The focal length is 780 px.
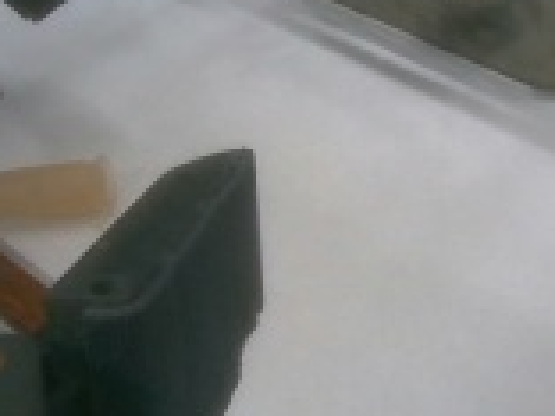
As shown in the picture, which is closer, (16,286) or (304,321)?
(304,321)

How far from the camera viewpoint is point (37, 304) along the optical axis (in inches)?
9.94

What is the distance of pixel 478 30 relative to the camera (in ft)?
0.91

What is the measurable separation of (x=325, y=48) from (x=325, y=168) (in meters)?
0.07

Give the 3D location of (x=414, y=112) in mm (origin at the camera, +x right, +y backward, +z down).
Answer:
(51, -283, -36)

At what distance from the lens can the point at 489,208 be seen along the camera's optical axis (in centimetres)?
24.4

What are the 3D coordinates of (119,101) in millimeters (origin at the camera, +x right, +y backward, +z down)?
(-62, -332, -44)

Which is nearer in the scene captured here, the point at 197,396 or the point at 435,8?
the point at 197,396

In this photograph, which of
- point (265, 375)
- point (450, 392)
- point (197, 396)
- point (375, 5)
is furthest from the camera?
point (375, 5)

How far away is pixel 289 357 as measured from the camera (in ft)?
0.74

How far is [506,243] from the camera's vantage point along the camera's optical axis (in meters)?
0.23

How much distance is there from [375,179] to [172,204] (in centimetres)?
18.4

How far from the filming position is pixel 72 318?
0.07 metres

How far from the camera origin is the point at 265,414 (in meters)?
0.22

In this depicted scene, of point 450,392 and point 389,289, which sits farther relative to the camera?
point 389,289

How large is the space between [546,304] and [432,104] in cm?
9.8

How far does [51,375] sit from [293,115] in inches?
9.24

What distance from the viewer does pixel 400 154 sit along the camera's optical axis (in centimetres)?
27.0

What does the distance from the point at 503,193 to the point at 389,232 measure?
0.04 meters

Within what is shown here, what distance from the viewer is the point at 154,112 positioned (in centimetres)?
32.1

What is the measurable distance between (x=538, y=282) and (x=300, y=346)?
0.07 metres

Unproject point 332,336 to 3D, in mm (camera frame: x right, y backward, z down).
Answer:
(17, -227, 37)

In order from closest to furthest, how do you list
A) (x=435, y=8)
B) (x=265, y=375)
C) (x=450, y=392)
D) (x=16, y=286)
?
(x=450, y=392), (x=265, y=375), (x=16, y=286), (x=435, y=8)
